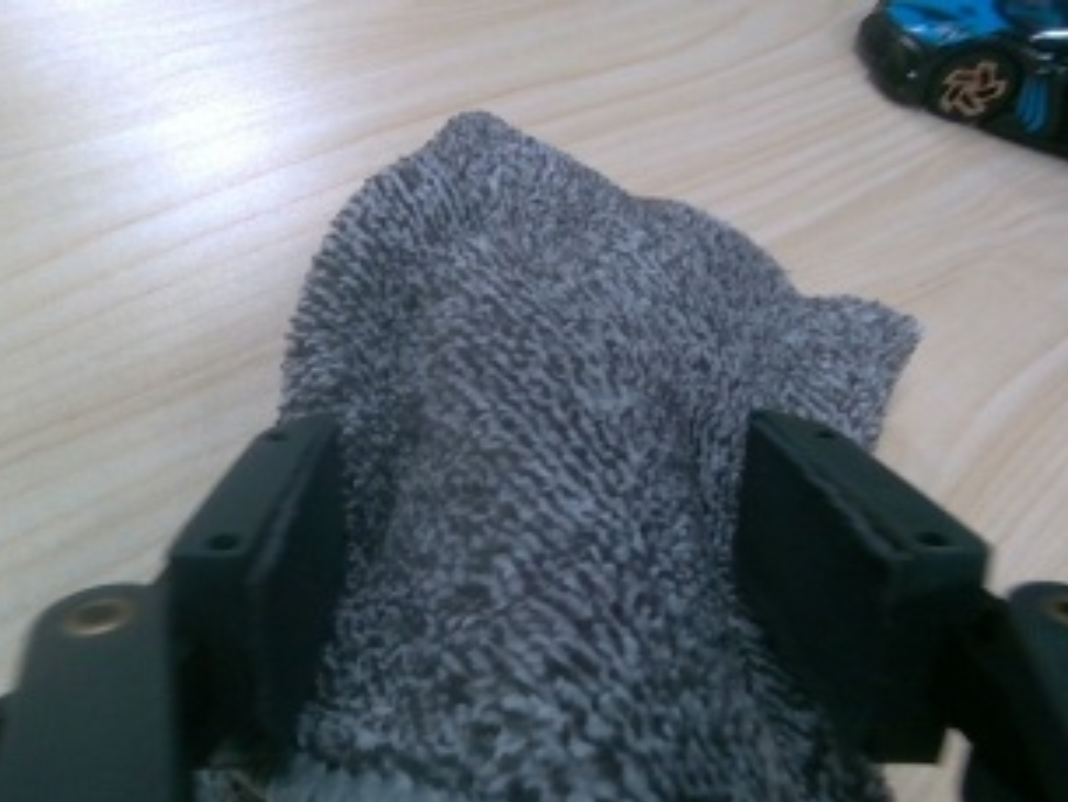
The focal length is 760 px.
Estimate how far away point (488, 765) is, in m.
0.060
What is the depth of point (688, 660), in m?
0.067
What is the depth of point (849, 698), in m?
0.073
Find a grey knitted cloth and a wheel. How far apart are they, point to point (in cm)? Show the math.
Grey knitted cloth: at (555, 330), depth ≈ 8.8 cm
Wheel: at (978, 78), depth ≈ 22.5 cm
Offset across the image ≈ 17.0 cm
Depth offset = 22.5 − 8.8 = 13.7 cm
Straight-line distance = √(offset across the image² + depth offset²) = √(17.0² + 13.7²) = 21.8 cm
